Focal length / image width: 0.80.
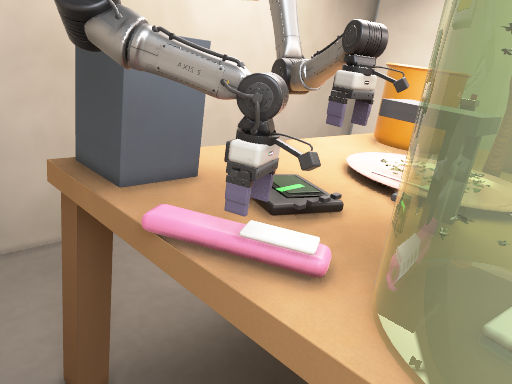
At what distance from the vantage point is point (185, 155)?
1.03 metres

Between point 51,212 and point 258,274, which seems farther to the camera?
point 51,212

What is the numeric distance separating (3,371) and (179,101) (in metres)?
1.04

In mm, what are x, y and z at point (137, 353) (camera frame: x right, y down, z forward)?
(-416, 567, 1443)

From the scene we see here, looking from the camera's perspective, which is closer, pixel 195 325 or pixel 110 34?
pixel 110 34

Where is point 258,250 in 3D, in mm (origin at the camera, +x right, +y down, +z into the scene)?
(4, 96, 674)

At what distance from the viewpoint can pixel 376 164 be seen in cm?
149.7

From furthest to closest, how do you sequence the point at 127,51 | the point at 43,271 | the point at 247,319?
the point at 43,271
the point at 127,51
the point at 247,319

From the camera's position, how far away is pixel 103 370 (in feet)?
4.16

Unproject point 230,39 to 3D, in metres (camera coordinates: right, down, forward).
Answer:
(-0.153, -0.913, 2.461)

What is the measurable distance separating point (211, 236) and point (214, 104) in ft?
6.40

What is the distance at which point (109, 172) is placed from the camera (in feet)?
3.12

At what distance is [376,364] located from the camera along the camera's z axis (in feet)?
1.62

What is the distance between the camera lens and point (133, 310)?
166.3cm

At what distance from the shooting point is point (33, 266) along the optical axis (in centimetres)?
185.8

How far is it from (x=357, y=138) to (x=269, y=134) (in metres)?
1.46

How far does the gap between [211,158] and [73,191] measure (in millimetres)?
442

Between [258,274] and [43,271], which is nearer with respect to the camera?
[258,274]

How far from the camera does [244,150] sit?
2.055 feet

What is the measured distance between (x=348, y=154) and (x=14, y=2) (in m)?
1.45

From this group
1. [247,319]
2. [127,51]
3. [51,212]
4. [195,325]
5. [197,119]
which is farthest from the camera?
[51,212]

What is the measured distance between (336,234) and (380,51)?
0.40 meters

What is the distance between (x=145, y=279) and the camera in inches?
74.24
